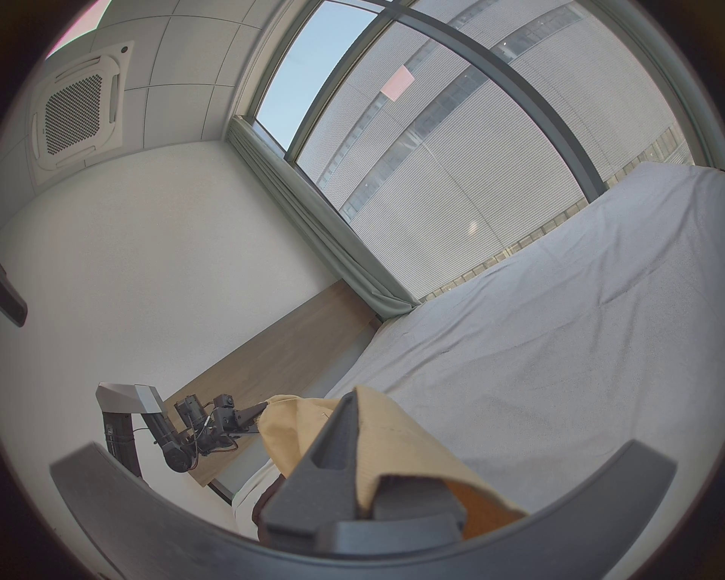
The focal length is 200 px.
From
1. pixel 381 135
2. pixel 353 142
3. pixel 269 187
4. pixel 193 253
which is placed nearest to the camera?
pixel 193 253

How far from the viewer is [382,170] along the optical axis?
1188 mm

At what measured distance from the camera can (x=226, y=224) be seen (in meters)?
1.187

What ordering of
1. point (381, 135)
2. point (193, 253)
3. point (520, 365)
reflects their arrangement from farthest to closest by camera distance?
1. point (381, 135)
2. point (193, 253)
3. point (520, 365)

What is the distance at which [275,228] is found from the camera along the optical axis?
4.661ft

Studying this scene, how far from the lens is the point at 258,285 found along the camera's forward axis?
113.2cm

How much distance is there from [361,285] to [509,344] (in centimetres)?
105.5

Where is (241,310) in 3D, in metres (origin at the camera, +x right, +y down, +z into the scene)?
(-0.681, 0.115, 0.999)

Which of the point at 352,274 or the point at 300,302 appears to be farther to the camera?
the point at 352,274

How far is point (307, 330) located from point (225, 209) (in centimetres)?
110.3

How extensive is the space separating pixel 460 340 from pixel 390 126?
130.2 cm

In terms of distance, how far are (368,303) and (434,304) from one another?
48.1 cm

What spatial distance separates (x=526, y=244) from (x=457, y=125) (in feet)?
2.596

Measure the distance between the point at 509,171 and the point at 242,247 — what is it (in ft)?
5.561

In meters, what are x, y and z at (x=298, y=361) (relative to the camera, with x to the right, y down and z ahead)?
(-0.350, 0.398, 1.017)

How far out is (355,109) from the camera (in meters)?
1.073

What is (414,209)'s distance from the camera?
119.1 cm

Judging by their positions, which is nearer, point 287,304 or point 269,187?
point 287,304

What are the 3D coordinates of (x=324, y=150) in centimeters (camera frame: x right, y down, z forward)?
(-29.7, -109.8, 133.5)

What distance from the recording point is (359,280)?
137.9 centimetres

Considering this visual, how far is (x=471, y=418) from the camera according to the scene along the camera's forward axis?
0.323 metres

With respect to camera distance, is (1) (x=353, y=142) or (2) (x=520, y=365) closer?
(2) (x=520, y=365)

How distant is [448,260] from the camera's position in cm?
119.7
